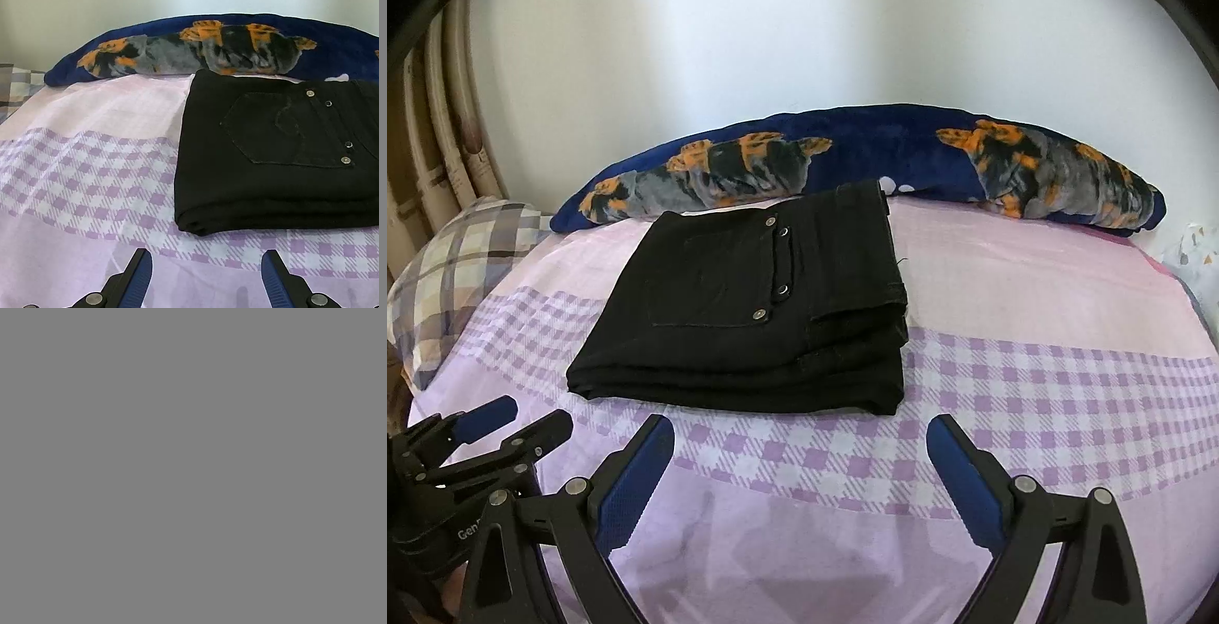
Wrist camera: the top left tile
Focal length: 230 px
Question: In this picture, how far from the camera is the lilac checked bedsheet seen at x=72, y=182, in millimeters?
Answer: 234

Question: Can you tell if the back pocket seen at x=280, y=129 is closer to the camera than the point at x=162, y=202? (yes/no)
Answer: no

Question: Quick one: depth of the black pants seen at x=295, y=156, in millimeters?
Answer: 217

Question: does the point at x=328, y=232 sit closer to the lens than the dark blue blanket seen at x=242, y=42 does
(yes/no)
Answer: yes

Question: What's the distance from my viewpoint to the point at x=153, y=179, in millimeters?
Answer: 231

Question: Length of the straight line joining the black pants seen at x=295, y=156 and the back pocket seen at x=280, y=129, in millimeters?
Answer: 38

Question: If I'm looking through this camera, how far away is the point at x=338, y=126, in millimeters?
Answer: 223

